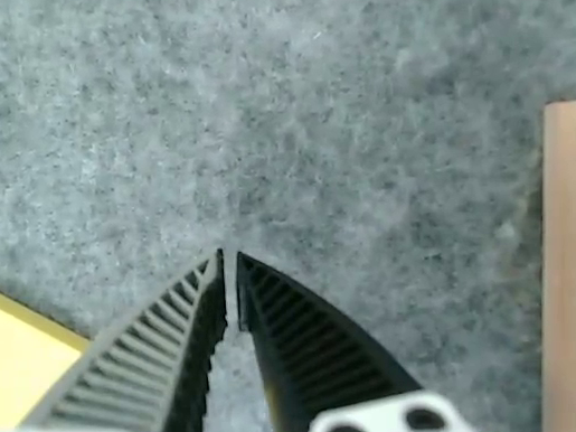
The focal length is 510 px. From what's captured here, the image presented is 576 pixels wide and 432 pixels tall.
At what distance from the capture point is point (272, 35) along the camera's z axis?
5.62 inches

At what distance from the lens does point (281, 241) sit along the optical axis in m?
0.152

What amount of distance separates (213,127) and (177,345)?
0.073 m

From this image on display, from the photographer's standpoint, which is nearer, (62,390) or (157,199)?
(62,390)

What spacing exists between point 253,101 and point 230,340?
72 millimetres

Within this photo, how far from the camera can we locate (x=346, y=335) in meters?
0.099

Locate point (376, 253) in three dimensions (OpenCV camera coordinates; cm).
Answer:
(2.6, 1.1, 15.1)

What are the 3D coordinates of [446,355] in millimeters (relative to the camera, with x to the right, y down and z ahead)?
(47, 41, 155)

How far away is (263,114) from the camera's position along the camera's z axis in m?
0.147

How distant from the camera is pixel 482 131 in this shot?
0.142m

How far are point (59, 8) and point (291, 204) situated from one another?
9.0 cm

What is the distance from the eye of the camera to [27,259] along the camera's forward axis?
162 mm

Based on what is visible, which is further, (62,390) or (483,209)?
(483,209)

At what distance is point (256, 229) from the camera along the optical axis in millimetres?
153

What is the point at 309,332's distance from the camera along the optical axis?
3.96 inches

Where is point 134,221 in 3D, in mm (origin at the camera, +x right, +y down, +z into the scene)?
(-47, 2, 156)

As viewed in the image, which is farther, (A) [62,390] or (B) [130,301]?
(B) [130,301]

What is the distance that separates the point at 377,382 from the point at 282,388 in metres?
0.016

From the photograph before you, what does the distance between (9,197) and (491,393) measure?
160 millimetres

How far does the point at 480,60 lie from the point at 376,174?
0.134 ft

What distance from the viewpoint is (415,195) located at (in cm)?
14.6
